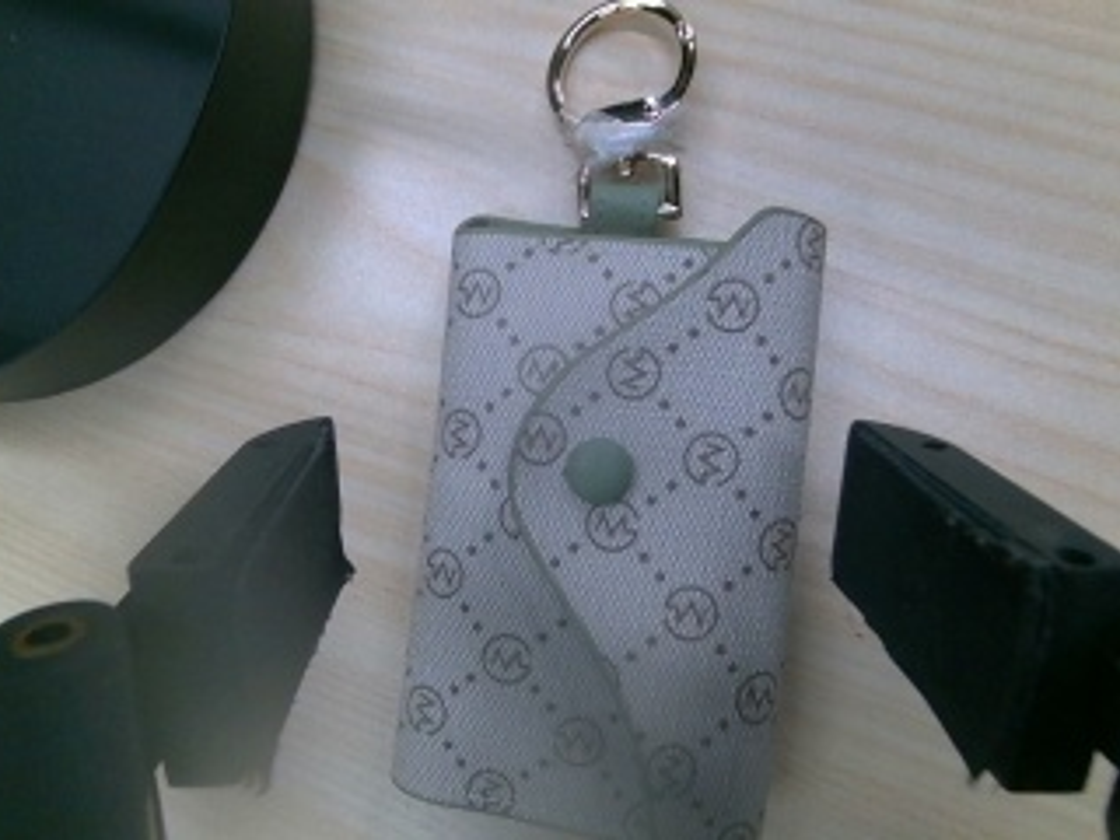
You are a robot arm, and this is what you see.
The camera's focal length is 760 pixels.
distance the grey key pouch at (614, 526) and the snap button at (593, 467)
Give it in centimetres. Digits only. 1.0
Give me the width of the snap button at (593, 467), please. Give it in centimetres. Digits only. 1.1
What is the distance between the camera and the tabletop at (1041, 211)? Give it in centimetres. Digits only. 13.5
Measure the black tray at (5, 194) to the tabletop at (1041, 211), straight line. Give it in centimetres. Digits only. 20.9
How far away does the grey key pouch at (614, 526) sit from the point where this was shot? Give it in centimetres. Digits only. 12.0
